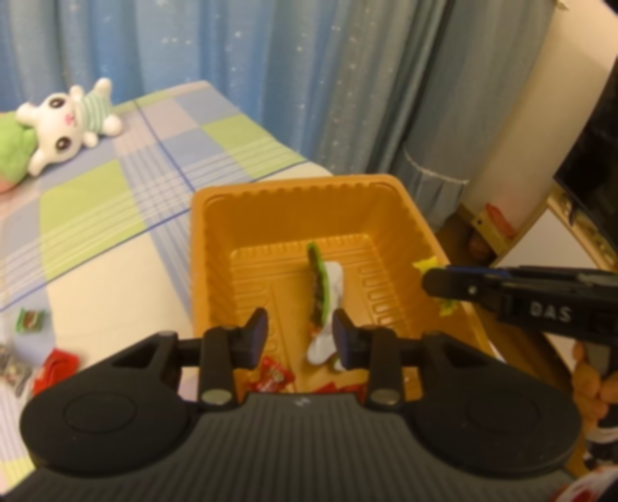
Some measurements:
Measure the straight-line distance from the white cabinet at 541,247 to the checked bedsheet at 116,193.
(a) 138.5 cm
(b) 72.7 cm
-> a
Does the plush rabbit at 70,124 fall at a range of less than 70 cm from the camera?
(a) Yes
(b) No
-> a
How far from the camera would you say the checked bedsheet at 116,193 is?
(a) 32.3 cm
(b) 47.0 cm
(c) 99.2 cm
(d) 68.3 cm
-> a
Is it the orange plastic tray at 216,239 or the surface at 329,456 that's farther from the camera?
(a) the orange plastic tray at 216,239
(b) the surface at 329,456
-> a
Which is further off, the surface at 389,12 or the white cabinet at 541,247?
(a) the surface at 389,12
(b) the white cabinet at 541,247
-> b
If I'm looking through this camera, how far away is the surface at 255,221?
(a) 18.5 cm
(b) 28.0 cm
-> b
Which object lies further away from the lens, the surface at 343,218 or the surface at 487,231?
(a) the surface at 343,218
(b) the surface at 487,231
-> b
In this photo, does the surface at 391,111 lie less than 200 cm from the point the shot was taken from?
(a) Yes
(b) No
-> a
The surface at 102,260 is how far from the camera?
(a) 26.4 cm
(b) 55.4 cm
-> a
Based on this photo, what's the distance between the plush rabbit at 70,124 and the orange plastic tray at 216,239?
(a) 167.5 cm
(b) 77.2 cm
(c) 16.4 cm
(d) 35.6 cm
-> d
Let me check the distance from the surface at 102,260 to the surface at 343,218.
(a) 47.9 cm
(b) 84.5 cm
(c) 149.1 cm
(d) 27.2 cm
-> d
